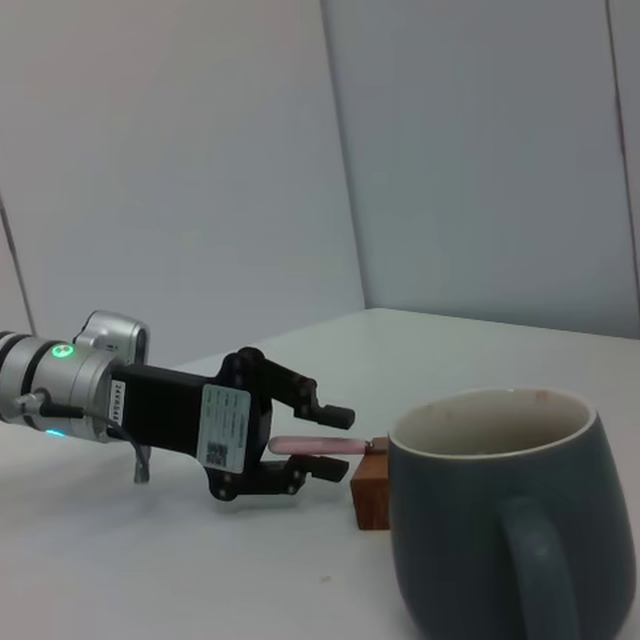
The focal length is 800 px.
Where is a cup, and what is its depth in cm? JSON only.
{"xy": [514, 547], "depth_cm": 26.4}
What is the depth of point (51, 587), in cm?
44.7
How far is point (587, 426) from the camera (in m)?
0.293
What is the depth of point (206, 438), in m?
0.481
